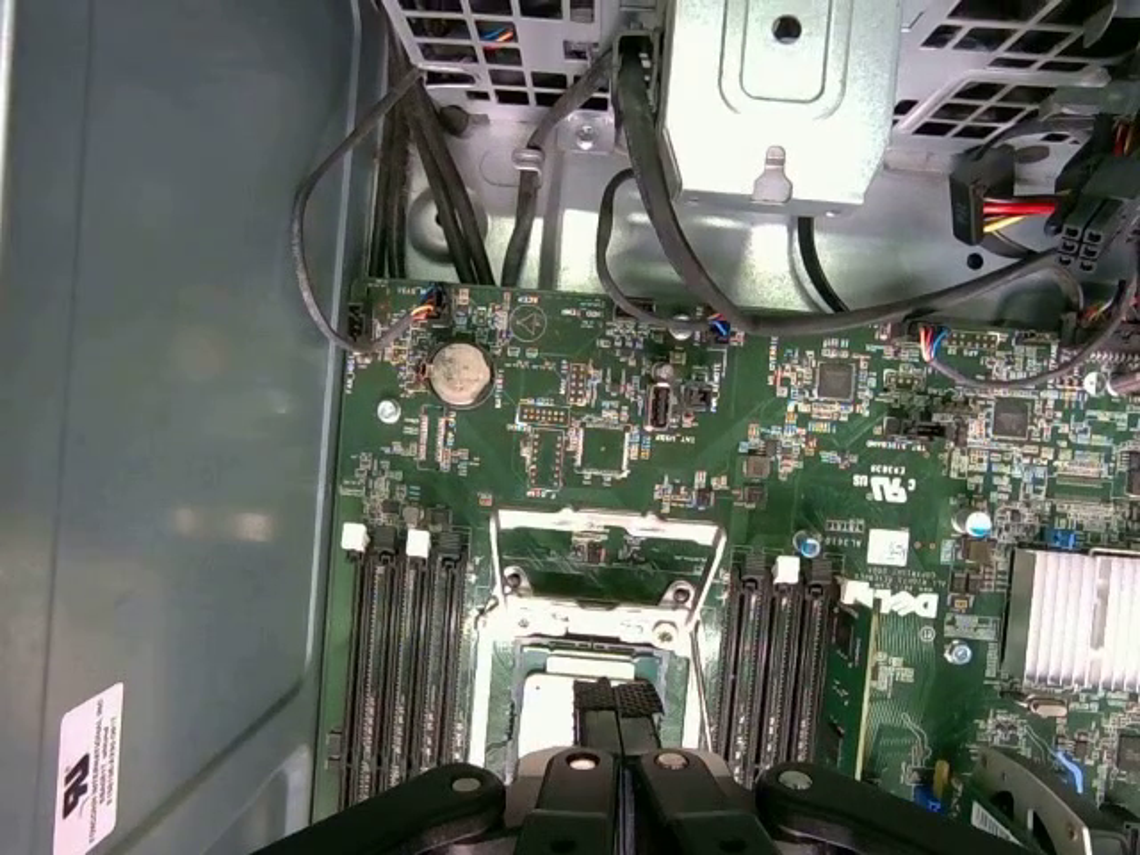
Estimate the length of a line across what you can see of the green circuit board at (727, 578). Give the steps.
Physical size ≈ 14.0 cm
Endpoints: (727, 330), (727, 757)
Apparent size = 757 − 330 = 427 px
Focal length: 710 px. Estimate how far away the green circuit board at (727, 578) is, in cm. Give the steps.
Depth = focal length × physical size / apparent size = 710 × 14.0 / 427 = 23.3 cm
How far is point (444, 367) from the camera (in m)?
0.229
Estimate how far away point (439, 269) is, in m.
0.251
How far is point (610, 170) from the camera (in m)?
0.245
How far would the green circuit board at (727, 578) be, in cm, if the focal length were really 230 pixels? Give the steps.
Depth = focal length × physical size / apparent size = 230 × 14.0 / 427 = 7.5 cm
